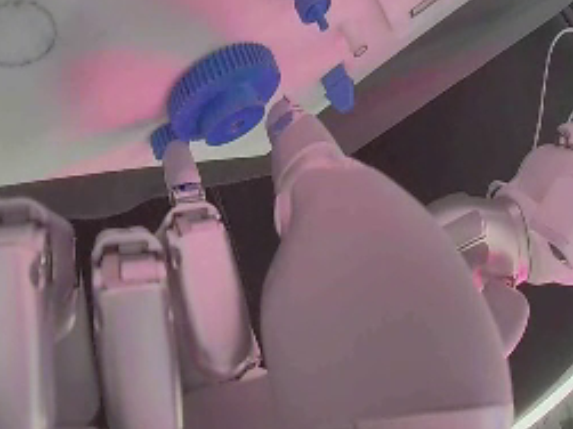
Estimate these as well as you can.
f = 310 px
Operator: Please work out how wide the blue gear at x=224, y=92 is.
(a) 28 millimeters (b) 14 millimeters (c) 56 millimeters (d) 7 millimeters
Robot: (c)
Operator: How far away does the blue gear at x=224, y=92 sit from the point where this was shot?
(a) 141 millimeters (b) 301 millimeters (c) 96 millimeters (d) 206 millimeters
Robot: (a)
